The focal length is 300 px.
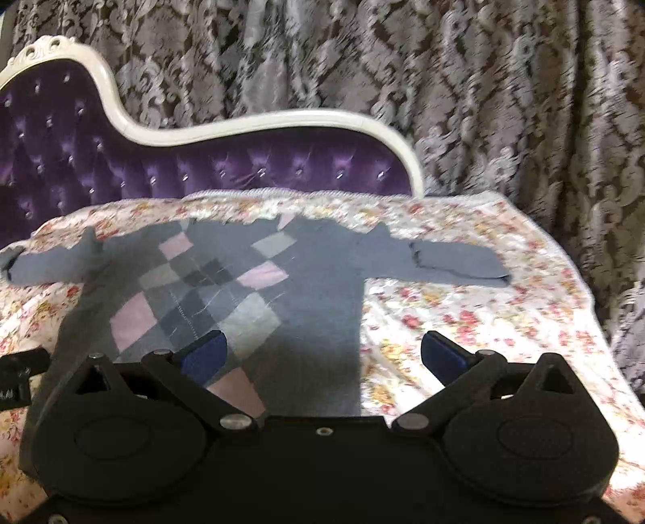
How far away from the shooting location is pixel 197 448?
0.05 m

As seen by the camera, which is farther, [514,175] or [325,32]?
[514,175]

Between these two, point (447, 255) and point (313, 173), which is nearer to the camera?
point (447, 255)

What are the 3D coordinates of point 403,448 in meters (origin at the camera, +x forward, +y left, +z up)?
(0.050, -0.015, -0.036)

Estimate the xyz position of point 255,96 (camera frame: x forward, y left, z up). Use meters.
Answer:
(0.609, 0.166, 0.394)

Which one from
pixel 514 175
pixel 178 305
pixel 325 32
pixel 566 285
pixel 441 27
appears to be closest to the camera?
pixel 178 305

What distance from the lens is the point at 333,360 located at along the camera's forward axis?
0.26 m

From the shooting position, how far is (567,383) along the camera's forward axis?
0.201ft

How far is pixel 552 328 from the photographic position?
13.08 inches

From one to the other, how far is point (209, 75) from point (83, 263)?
495 mm

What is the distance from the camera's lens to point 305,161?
65.7cm

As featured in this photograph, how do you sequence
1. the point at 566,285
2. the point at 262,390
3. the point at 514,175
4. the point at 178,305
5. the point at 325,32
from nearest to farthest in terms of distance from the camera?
the point at 262,390 < the point at 178,305 < the point at 566,285 < the point at 325,32 < the point at 514,175

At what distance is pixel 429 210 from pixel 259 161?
0.40 metres

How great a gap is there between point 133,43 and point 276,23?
1.217 ft

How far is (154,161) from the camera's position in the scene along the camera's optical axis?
62.2cm

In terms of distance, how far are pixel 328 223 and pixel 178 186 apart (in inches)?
16.06

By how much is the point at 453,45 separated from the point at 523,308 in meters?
0.58

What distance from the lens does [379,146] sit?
67.1cm

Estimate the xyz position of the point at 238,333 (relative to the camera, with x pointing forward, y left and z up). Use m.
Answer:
(0.285, 0.088, -0.067)

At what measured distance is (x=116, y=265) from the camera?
14.56 inches

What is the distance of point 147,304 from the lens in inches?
11.70

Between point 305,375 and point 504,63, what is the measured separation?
76.6cm

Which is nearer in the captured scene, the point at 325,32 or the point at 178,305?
the point at 178,305
